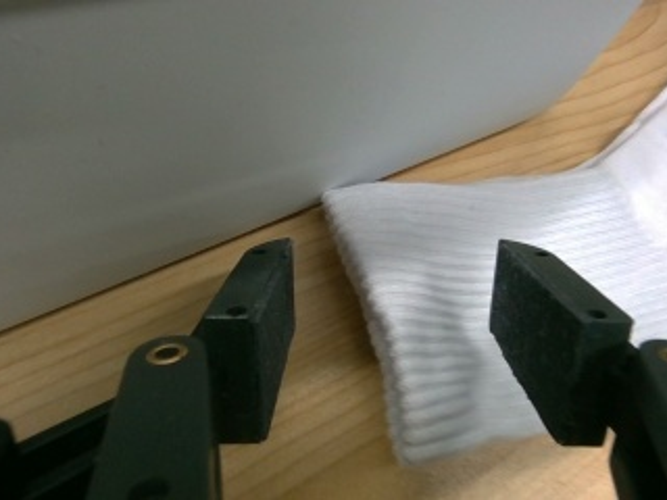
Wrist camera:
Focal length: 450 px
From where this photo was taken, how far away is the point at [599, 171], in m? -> Around 0.216 m
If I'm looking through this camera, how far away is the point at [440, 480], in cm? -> Around 15.3 cm
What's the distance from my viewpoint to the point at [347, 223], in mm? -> Around 173 mm
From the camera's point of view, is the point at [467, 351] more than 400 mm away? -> No
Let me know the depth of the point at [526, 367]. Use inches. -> Around 3.5 in
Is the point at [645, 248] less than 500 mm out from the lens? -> Yes
